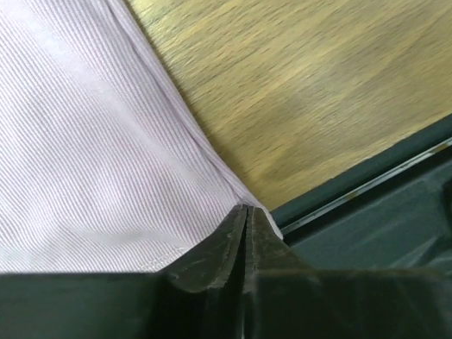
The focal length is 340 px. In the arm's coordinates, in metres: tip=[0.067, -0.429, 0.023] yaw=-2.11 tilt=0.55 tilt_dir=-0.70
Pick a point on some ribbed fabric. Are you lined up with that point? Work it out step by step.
Ribbed fabric: pixel (106, 179)
Where the gripper would land: (246, 204)
Offset right in the picture ≈ -0.062 m
Offset up in the picture ≈ 0.016 m
Picture right, in the arm's axes = (cos(yaw), sin(yaw)) = (cos(-2.11), sin(-2.11)) = (-0.513, -0.858)
Picture up, in the arm's axes = (-sin(yaw), cos(yaw)) = (0.858, -0.513)
Move = offset right × picture right + offset up × picture up = -0.062 × (-0.513, -0.858) + 0.016 × (0.858, -0.513) = (0.046, 0.045) m
Goal = tip + move = (0.067, -0.429) + (0.046, 0.045) = (0.113, -0.384) m
Length of the move = √(0.046² + 0.045²) = 0.064 m
Lined up (within 0.02 m)? 0.064 ≥ 0.02, so no
